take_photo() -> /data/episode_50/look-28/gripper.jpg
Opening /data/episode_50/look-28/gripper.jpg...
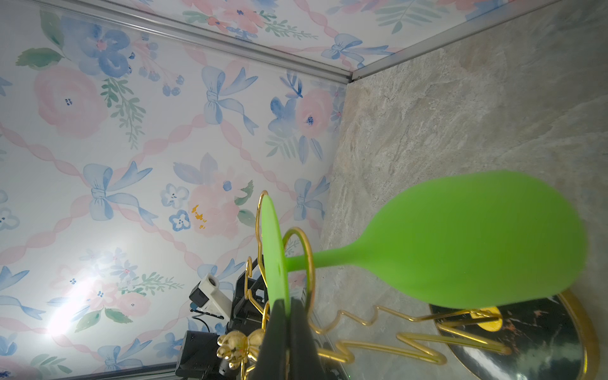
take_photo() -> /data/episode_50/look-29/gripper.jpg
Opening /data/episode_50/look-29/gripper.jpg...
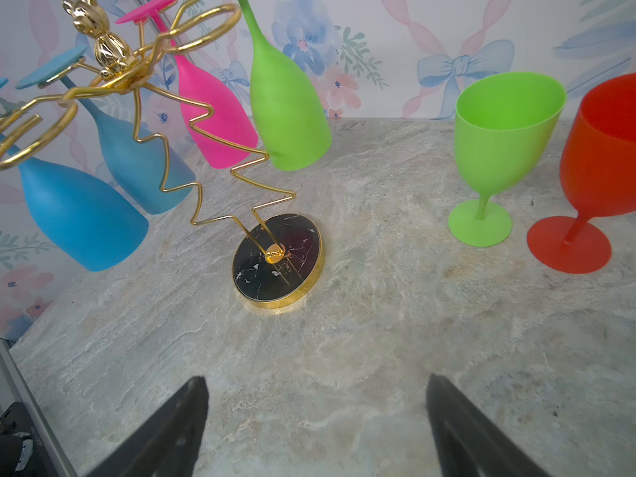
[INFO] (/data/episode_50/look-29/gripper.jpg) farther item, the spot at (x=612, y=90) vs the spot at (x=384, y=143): the spot at (x=384, y=143)
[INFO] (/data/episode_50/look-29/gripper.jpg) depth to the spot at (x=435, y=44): 44.4 centimeters
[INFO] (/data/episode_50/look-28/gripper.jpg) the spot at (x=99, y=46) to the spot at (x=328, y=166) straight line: 68.5 centimeters
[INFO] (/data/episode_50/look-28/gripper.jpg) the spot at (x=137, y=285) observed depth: 64.6 centimeters
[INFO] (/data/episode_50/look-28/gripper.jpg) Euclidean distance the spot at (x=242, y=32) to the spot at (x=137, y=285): 73.1 centimeters
